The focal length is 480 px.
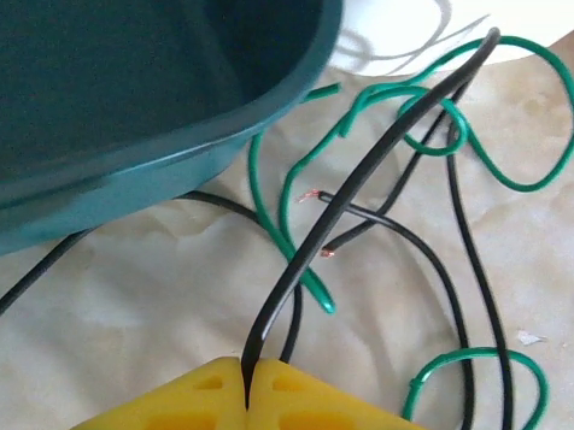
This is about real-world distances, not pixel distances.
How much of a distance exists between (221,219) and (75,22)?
9.0cm

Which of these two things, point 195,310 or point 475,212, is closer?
point 195,310

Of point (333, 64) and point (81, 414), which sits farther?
point (333, 64)

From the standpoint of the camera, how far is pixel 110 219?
0.138 m

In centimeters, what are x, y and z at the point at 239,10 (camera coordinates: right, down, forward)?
(-1.6, -7.0, 16.1)

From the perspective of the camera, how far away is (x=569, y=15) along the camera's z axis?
0.572 ft

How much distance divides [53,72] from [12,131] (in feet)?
0.084

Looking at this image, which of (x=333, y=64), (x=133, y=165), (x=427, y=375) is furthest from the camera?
(x=333, y=64)

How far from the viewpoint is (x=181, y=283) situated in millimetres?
149

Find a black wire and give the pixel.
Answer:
[372, 162]

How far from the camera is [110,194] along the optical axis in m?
0.108

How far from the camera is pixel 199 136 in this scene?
95mm

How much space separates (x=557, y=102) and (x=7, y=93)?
227 millimetres

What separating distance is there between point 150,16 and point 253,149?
65mm

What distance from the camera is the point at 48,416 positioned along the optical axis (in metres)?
0.127

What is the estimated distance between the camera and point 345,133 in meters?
0.180

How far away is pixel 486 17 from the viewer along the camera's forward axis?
0.513 feet

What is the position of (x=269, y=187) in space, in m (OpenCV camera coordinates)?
(-0.006, -0.010, 0.169)
